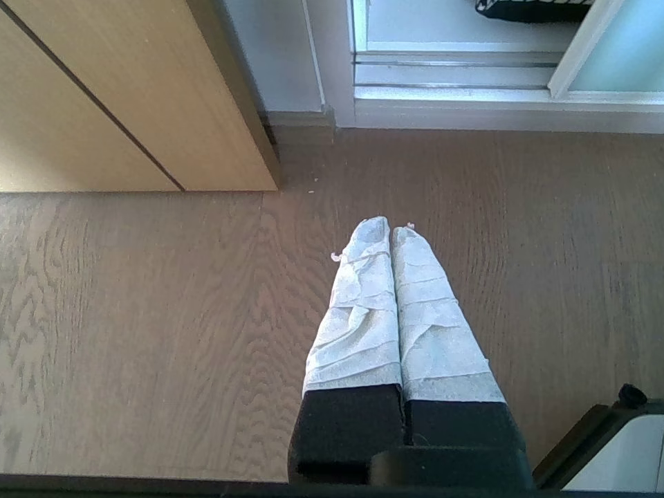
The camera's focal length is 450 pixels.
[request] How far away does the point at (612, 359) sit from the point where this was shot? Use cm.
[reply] 62.7 centimeters
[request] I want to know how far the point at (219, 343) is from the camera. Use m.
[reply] 0.671 meters
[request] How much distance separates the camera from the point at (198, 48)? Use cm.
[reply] 41.5 centimeters
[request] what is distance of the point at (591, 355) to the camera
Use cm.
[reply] 63.1 centimeters
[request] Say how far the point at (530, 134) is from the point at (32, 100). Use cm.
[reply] 70.1 centimeters
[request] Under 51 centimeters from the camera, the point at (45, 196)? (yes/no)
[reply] no
